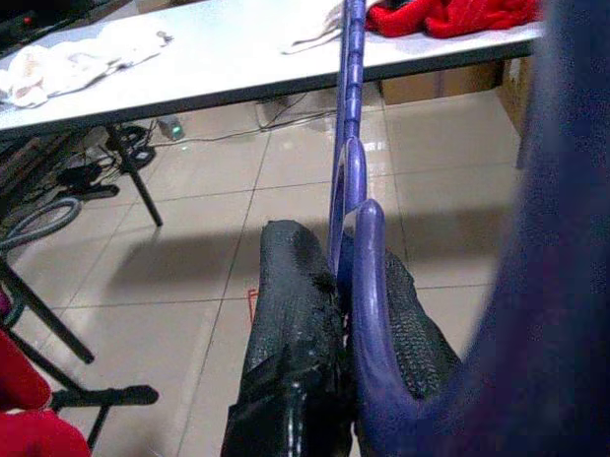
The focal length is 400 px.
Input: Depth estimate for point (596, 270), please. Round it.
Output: 5 cm
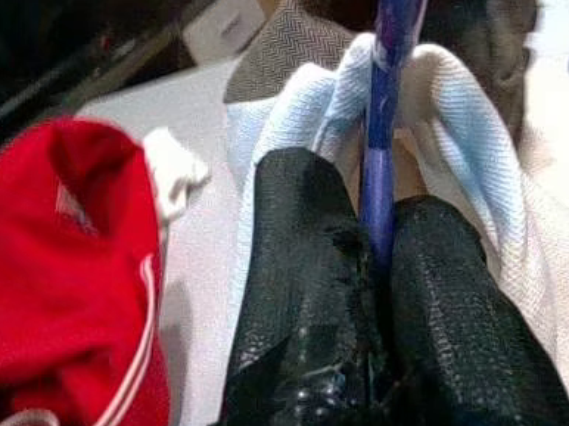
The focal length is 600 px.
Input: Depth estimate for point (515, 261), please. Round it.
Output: 11 cm
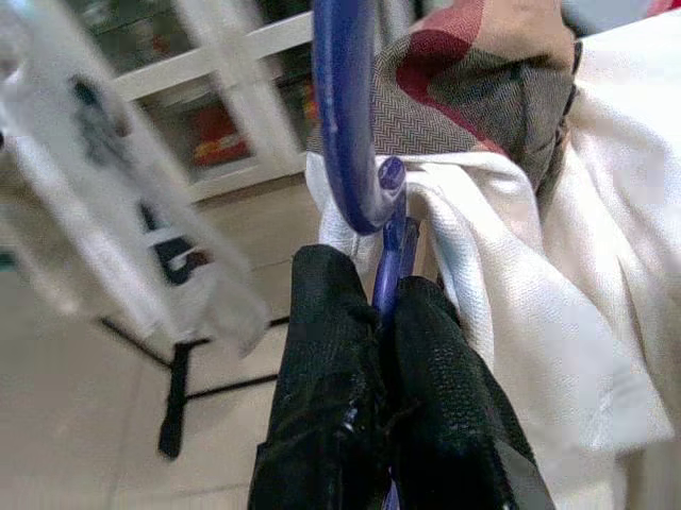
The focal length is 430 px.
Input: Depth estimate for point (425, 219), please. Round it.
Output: 10 cm
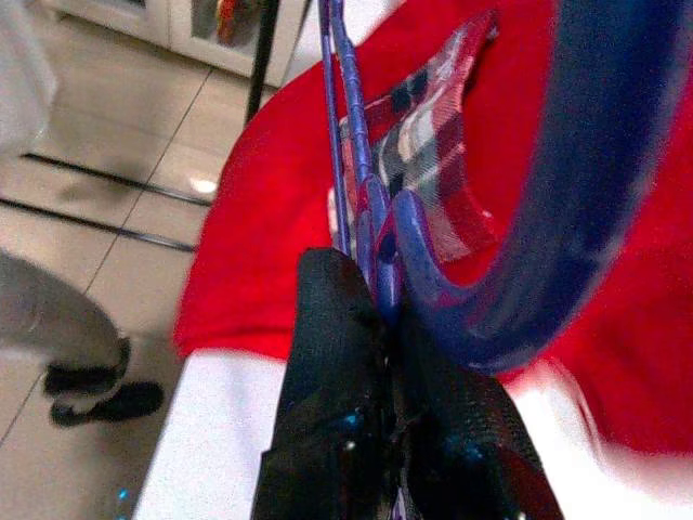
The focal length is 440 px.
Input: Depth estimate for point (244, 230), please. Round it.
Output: 23 cm
